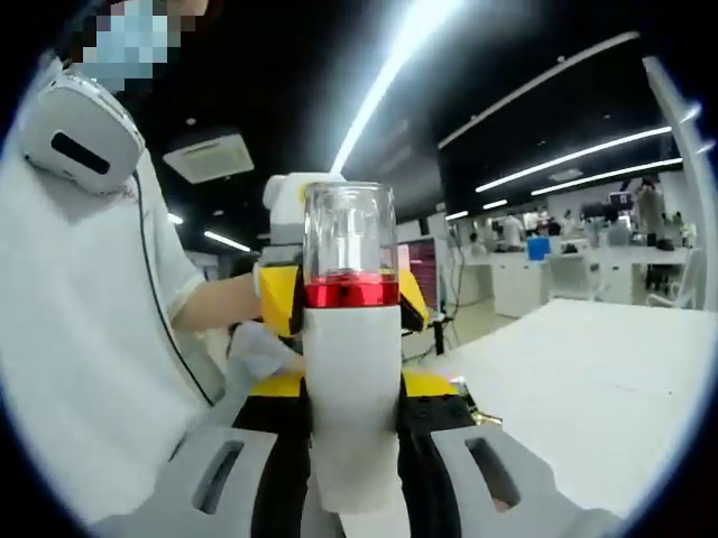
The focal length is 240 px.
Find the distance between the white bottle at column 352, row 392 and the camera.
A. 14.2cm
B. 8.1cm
B
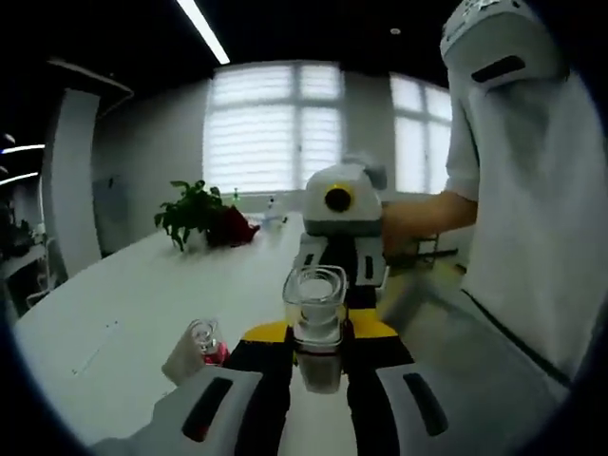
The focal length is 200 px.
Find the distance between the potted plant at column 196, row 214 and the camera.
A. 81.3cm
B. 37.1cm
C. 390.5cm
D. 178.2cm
A
